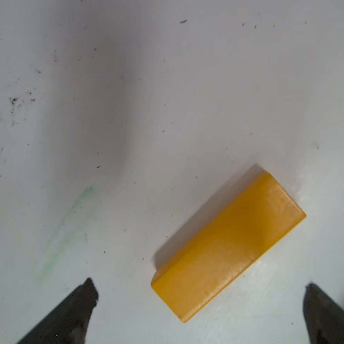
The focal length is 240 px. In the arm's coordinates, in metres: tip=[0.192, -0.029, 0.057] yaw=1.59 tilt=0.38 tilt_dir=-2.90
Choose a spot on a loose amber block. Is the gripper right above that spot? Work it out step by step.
Loose amber block: at (227, 245)
Going straight down, the gripper lands at: (199, 250)
Gap right in the image ≈ 0.016 m
Gap up in the image ≈ 0.004 m
Image right, in the arm's axes = (cos(yaw), sin(yaw)) = (cos(1.59), sin(1.59)) = (-0.019, 1.000)
Image up, in the arm's axes = (-sin(yaw), cos(yaw)) = (-1.000, -0.019)
Move = gap right × image right + gap up × image up = 0.016 × (-0.019, 1.000) + 0.004 × (-1.000, -0.019) = (-0.004, 0.016) m
Target = tip + move = (0.192, -0.029) + (-0.004, 0.016) = (0.188, -0.013) m
Distance to move = √((-0.004)² + 0.016²) = 0.016 m
Lined up (within 0.02 m)? 0.016 < 0.02, so yes
